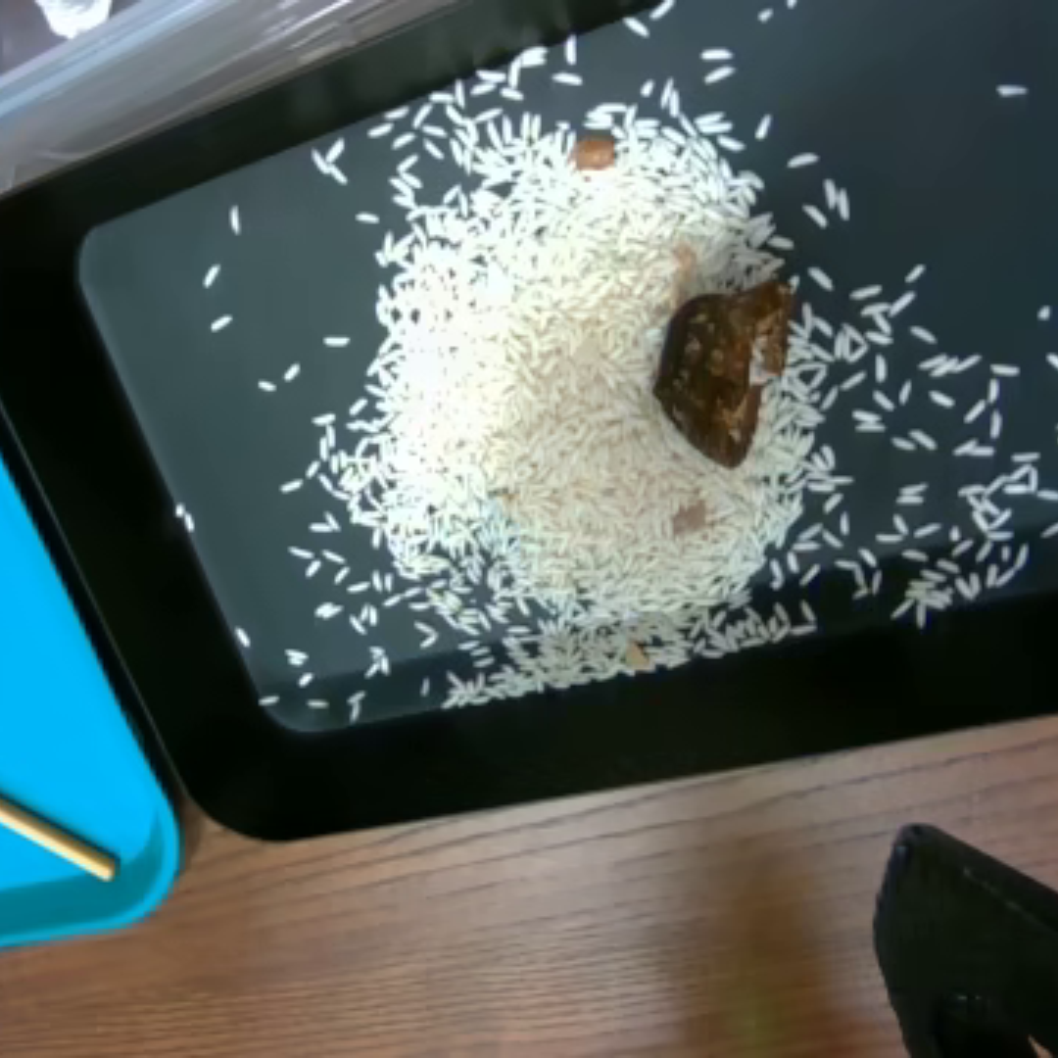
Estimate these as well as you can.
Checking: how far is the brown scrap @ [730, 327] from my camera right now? About 0.217 m from the camera.
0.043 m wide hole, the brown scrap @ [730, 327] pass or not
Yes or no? Yes.
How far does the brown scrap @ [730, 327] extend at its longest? 0.036 m end to end.
